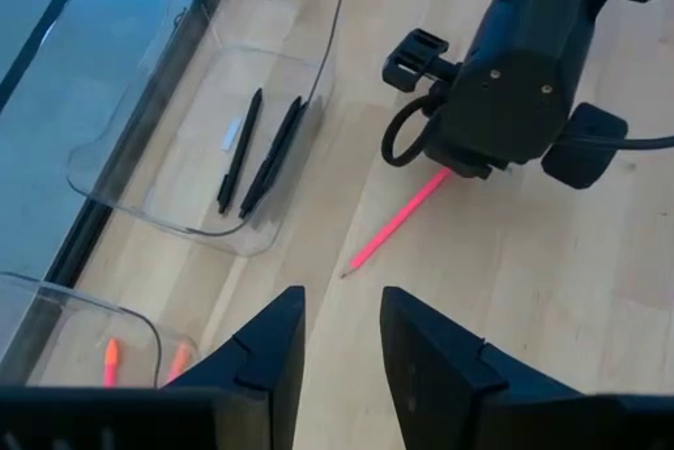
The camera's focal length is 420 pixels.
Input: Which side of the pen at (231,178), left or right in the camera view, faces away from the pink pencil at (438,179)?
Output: Left
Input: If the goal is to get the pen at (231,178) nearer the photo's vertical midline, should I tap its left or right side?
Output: Left
